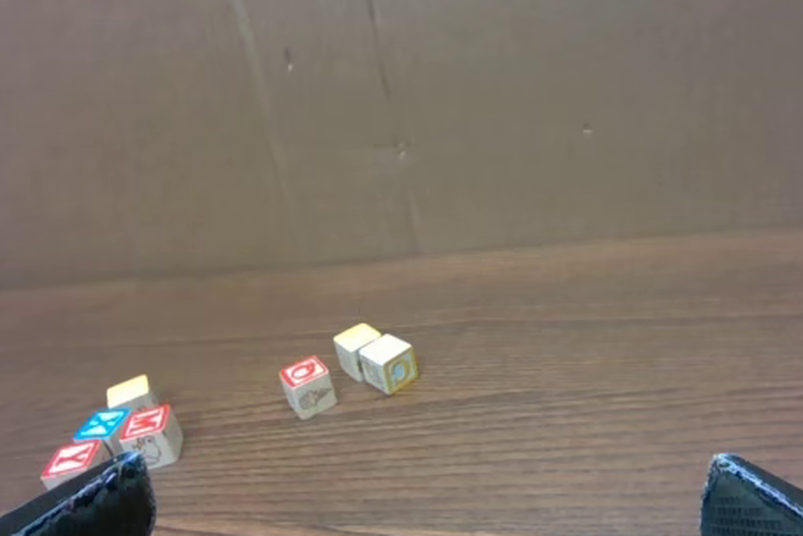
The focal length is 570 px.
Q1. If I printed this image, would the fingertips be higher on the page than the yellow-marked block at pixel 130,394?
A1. no

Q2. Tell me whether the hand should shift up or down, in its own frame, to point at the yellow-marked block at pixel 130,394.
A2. down

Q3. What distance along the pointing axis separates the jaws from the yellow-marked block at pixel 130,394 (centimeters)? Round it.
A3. 29

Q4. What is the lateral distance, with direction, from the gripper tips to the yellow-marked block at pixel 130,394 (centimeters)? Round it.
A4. 23 left

